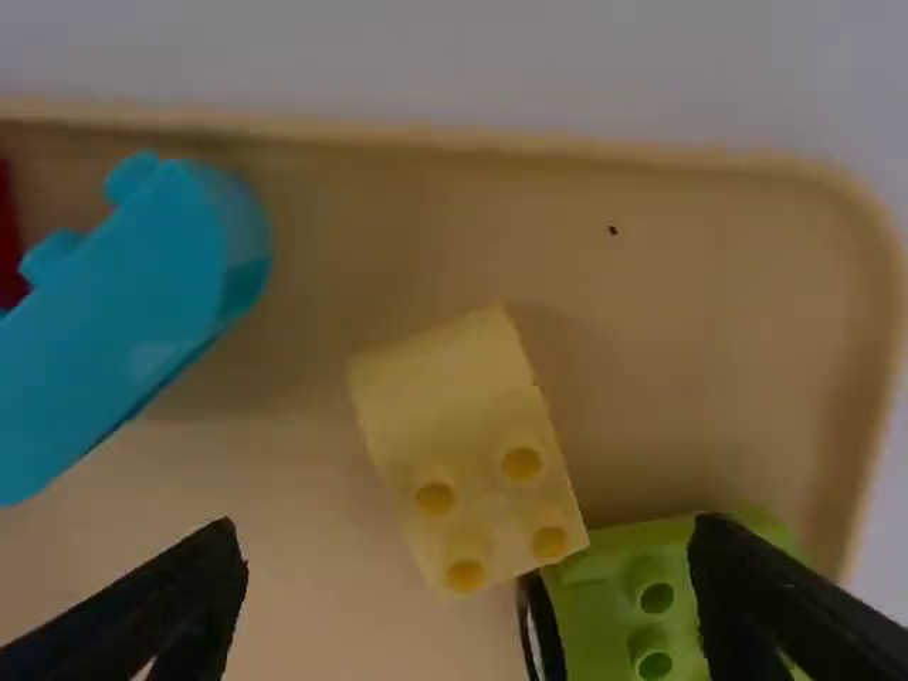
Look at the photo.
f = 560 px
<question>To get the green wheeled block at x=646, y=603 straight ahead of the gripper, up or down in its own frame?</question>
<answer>Go down.</answer>
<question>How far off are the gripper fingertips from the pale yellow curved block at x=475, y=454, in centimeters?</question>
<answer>1.6 centimeters, roughly.</answer>
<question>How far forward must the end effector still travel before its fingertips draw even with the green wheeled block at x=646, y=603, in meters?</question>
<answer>Approximately 0.008 meters.</answer>
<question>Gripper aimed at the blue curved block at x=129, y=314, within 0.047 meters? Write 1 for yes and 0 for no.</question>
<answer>0</answer>
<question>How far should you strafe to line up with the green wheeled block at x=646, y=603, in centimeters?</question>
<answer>That's 3.6 centimeters to the right.</answer>
